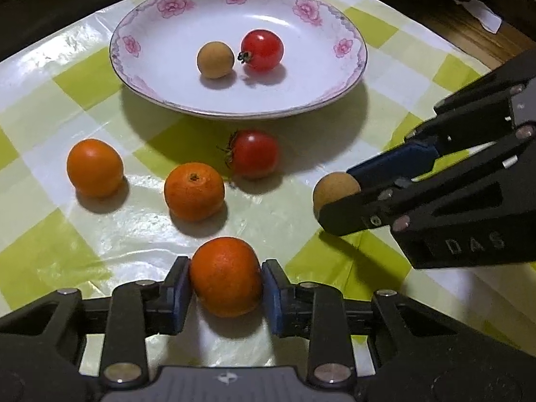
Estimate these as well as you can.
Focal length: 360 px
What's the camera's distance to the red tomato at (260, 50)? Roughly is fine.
0.23 m
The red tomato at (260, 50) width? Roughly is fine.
0.03 m
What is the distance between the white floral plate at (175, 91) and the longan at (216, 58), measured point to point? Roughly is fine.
0.04 m
